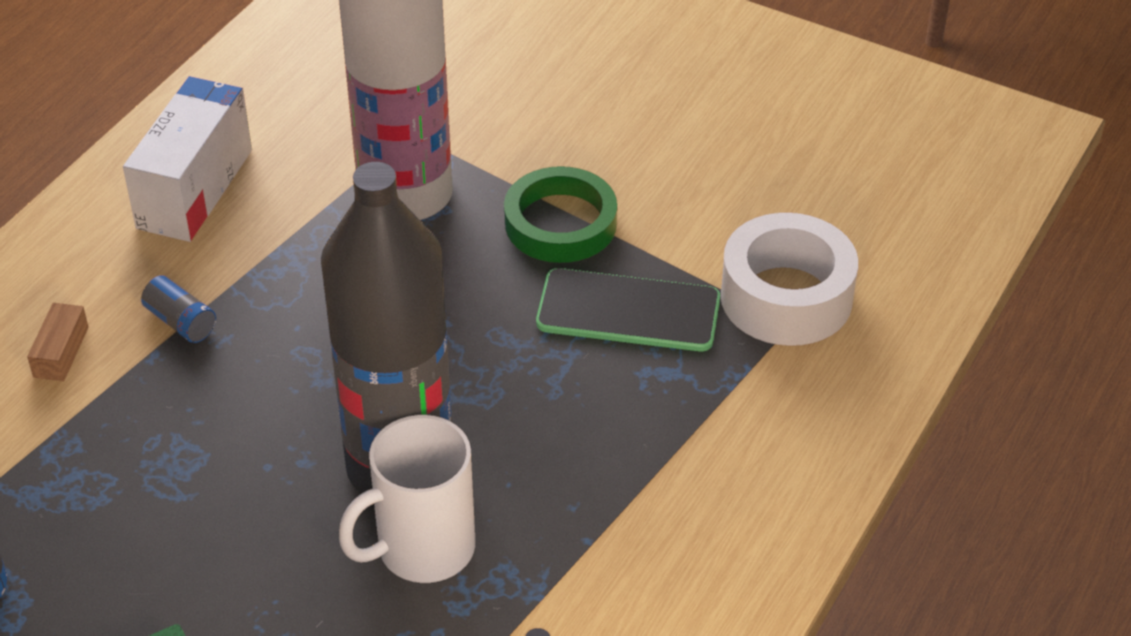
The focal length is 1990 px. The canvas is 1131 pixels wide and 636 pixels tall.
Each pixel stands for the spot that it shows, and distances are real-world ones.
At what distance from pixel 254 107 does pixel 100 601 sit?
1.931 feet

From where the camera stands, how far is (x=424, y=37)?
5.485ft

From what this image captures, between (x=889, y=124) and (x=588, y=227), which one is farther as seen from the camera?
(x=889, y=124)

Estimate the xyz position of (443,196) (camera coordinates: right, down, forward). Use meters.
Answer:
(-0.112, -0.111, 1.813)

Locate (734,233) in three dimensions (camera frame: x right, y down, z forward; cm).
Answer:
(14.7, -7.3, 173.0)

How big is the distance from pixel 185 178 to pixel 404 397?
15.01 inches

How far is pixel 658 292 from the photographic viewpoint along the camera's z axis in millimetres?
1735

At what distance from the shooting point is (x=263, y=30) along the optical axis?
2007 millimetres

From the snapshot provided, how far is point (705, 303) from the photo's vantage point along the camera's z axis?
5.663 feet

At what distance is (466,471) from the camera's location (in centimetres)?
146.7

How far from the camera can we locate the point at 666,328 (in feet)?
5.59

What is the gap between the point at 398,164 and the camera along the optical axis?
175.9cm

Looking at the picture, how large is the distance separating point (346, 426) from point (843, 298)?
1.454 feet

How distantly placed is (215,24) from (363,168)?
1.97m

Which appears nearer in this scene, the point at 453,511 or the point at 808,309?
the point at 453,511

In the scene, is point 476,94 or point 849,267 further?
point 476,94

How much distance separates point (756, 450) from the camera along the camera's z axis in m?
1.62
